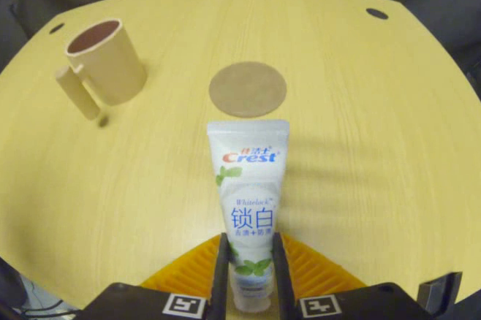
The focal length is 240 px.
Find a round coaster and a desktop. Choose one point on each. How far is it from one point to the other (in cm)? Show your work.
Round coaster: at (248, 90), depth ≈ 26.7 cm
Desktop: at (386, 158), depth ≈ 21.9 cm
Gap in the image plane ≈ 17.0 cm
Depth gap = 26.7 - 21.9 = 4.8 cm
Total distance = sqrt(gap in the image plane^2 + depth gap^2) = sqrt(17.0^2 + 4.8^2) = 17.7 cm
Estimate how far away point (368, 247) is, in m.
0.172
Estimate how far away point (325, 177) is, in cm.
20.9
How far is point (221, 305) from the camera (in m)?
0.069
